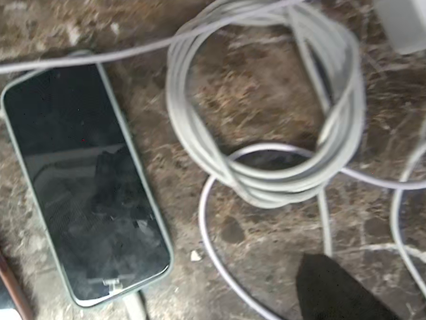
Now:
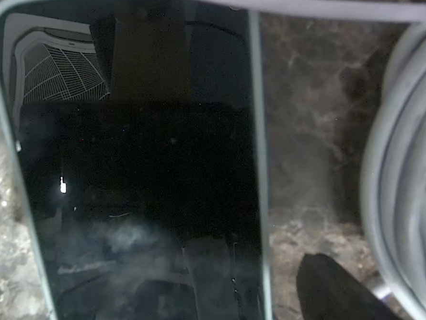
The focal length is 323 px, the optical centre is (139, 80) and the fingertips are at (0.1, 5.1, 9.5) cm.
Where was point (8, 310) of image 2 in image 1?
[26, 250]
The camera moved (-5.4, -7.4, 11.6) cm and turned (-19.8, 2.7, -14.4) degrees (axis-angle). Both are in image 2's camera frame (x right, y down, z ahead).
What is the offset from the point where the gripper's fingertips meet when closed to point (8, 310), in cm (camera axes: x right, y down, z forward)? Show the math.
Match in image 1: (26, 250)
Lens distortion: small
Corrected for the turn = (26, 250) rotated by (19.8, -2.7, 14.4) degrees = (-2, 97)
Parallax in y = 97 − 310 = -213 px
Pixels from centre = 97 − 80 = 17 px
Depth = (focal length × move down − pixels from centre × move ahead) ÷ parallax = (323 × (-7.4) − 17 × 11.6) ÷ (-213) = (-2390.2 − 197.2) ÷ (-213) = -2587.4 ÷ (-213) = 12.1 cm
Right of the camera ≈ -5.0 cm
Down from the camera ≈ 8.0 cm
Offset = (right, down, depth) − fingertips = (-5.0, 8.0, 12.1) − (0.1, 5.1, 9.5) = (-5.1, 2.9, 2.6) cm
Between the fingers? no
